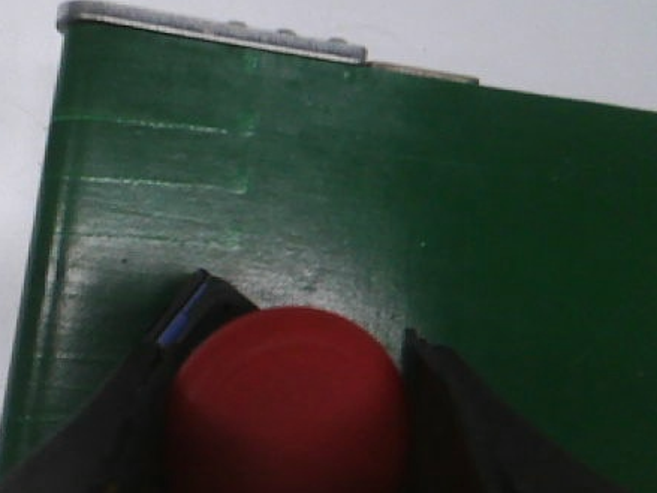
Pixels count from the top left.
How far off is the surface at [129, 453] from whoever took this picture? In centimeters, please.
9.0 centimeters

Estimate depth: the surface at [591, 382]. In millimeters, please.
203 millimeters

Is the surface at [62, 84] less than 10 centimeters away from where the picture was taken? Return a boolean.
false

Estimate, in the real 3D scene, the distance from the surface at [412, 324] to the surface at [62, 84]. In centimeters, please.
11.0 centimeters

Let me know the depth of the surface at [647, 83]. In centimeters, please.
29.9 centimeters

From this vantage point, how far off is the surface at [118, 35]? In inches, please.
7.2 inches

